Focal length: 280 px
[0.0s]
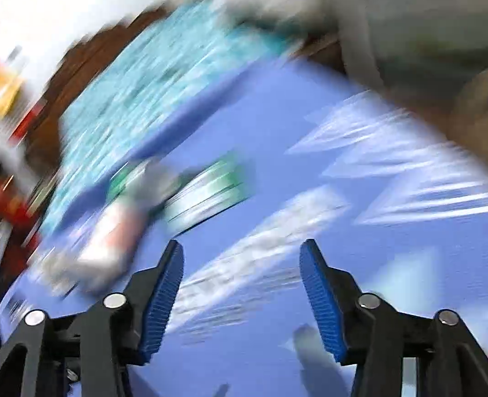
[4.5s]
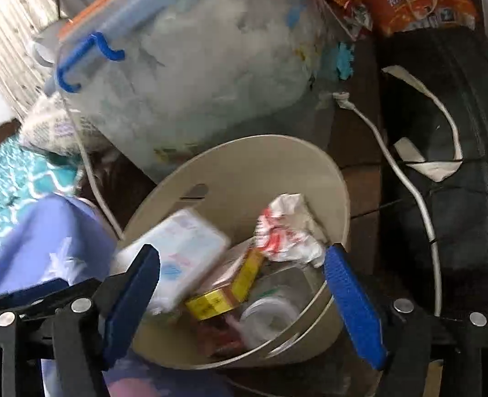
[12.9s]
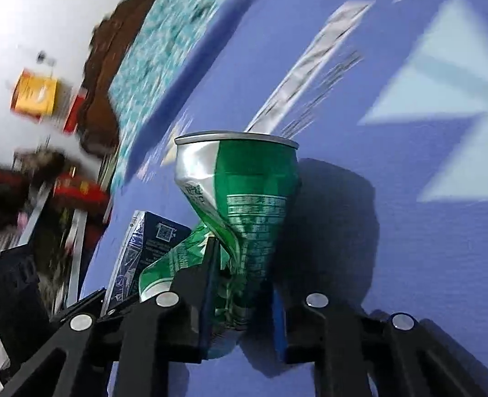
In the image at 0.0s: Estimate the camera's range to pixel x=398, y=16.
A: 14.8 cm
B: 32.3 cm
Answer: B: 32.3 cm
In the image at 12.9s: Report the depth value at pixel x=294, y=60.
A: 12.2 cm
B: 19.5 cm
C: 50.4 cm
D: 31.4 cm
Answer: B: 19.5 cm
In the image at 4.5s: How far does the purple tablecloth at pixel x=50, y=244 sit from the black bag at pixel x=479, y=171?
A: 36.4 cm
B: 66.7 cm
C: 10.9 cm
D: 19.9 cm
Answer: B: 66.7 cm
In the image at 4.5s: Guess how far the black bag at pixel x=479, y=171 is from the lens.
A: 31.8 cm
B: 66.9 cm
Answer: A: 31.8 cm
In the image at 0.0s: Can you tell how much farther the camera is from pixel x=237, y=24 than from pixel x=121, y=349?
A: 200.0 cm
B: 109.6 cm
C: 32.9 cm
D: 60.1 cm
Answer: D: 60.1 cm
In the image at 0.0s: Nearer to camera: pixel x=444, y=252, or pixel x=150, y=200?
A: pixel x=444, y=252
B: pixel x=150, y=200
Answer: A: pixel x=444, y=252
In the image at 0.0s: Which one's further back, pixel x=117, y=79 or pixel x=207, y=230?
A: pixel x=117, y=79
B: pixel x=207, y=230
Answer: A: pixel x=117, y=79
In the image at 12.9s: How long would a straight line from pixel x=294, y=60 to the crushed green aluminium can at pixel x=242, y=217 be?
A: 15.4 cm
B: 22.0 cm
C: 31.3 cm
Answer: A: 15.4 cm
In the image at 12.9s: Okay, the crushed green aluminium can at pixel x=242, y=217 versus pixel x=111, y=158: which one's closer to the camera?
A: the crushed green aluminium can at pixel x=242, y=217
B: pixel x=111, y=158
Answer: A: the crushed green aluminium can at pixel x=242, y=217
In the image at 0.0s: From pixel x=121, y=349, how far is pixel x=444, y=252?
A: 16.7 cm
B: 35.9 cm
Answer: A: 16.7 cm
